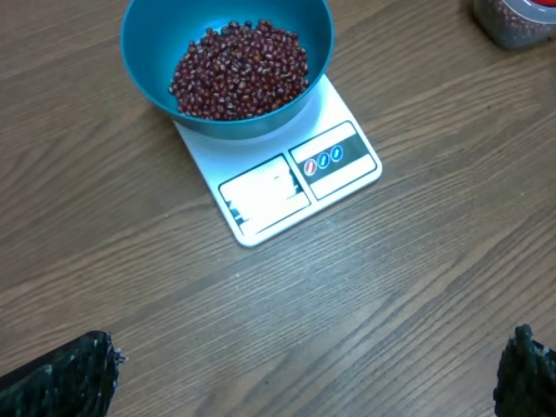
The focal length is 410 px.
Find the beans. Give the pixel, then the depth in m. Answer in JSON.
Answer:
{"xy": [239, 66], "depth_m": 0.366}

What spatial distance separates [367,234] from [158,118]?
238 mm

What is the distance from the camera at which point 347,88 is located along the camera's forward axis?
1.389ft

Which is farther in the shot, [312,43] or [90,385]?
[312,43]

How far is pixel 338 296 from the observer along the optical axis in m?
0.358

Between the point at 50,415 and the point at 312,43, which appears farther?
the point at 312,43

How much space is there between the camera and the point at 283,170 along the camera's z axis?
0.376 meters

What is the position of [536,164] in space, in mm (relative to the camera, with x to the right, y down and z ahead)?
(262, -45, 388)

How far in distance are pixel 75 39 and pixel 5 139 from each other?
129mm

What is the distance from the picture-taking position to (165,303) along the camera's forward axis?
1.194ft

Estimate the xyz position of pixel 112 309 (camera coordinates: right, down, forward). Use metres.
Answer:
(-0.142, 0.088, 0.364)

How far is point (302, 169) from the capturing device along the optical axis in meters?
0.377

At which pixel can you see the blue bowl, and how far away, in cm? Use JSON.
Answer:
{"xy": [150, 48], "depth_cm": 35.8}

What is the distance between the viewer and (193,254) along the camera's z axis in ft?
1.234

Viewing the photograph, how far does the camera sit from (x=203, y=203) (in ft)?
1.282

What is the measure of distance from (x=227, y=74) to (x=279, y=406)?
11.30 inches

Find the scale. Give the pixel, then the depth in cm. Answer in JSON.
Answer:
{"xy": [274, 190], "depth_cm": 37.2}

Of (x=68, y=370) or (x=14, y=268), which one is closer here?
(x=68, y=370)

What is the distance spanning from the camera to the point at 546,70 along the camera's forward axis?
421 mm

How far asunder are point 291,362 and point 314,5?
0.303 metres
